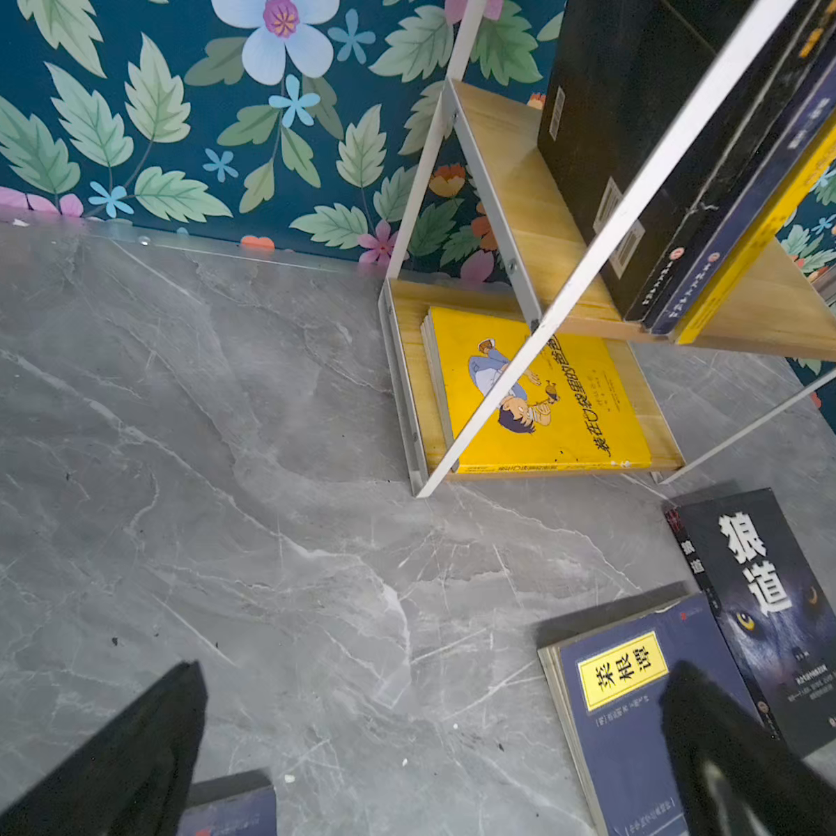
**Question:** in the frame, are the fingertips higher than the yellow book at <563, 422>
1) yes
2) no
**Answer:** 2) no

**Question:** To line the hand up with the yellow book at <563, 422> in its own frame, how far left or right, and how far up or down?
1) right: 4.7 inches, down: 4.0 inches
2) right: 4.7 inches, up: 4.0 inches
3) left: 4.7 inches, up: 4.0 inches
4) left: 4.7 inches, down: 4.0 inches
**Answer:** 1) right: 4.7 inches, down: 4.0 inches

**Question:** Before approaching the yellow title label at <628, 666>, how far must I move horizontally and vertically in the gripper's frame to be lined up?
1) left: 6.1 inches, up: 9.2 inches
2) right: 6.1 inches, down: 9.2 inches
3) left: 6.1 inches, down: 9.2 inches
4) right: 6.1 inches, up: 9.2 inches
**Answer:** 2) right: 6.1 inches, down: 9.2 inches

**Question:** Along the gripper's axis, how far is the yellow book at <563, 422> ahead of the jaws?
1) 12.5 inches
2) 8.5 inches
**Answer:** 1) 12.5 inches

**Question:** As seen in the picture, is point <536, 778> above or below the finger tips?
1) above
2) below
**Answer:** 2) below

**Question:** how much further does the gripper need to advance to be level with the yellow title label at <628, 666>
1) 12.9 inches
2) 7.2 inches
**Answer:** 2) 7.2 inches

